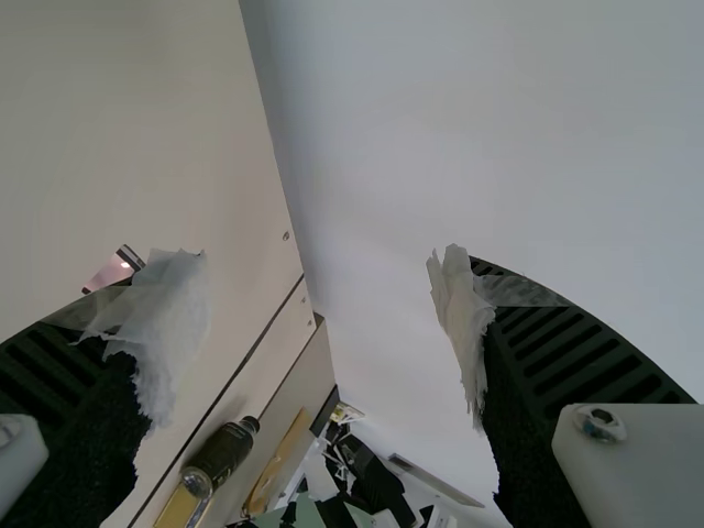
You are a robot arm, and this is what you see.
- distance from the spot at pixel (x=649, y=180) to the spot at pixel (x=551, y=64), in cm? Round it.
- 13 centimetres
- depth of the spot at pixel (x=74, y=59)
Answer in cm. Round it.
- 26 centimetres
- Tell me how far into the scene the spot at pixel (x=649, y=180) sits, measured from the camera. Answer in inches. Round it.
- 14 inches
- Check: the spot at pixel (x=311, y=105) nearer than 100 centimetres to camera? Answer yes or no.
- yes
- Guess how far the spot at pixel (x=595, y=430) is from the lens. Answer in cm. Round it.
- 6 centimetres
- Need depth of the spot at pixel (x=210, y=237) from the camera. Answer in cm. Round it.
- 49 centimetres
